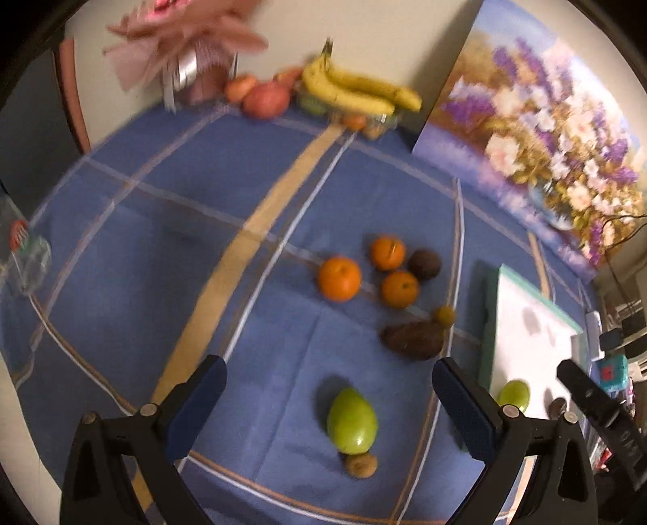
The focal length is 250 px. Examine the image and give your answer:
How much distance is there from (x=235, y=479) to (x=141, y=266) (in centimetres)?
22.2

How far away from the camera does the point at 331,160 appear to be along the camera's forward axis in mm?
320

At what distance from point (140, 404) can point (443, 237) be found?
391mm

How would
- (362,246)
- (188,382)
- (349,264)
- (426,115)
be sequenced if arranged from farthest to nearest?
(426,115)
(362,246)
(349,264)
(188,382)

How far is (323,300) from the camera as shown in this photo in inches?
9.14

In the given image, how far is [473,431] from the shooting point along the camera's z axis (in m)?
0.065

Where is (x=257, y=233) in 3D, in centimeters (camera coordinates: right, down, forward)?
(-7.2, -5.2, 24.7)

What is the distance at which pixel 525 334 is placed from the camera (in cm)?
27.0

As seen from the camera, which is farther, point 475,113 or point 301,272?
point 475,113

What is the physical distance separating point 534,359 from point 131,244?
54.4 centimetres

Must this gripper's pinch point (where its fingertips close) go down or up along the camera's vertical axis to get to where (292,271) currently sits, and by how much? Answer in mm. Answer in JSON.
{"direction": "up", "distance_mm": 46}

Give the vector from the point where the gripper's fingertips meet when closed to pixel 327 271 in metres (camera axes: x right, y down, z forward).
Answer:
(0.001, -0.045, 0.088)

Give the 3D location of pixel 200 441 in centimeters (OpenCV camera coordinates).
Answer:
(-10.5, 13.1, 15.6)

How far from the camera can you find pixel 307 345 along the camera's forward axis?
0.212 m

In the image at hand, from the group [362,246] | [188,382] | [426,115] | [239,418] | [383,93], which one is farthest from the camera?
[426,115]

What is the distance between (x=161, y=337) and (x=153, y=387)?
1.86 inches

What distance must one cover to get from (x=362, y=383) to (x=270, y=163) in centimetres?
28.4

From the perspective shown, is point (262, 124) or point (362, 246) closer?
point (362, 246)

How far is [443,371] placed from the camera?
3.66 inches

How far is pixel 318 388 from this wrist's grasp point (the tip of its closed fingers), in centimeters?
8.6

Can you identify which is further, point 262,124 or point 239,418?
point 262,124

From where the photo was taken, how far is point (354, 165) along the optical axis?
1.070 feet

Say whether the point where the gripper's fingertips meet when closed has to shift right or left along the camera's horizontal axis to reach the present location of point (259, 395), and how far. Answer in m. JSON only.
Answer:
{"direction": "left", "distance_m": 0.055}

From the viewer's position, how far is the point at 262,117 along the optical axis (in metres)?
0.332

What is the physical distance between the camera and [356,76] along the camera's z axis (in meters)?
0.316

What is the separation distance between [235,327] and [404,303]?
0.516 feet

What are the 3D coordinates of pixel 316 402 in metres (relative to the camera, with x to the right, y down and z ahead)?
(-0.009, 0.100, 0.193)
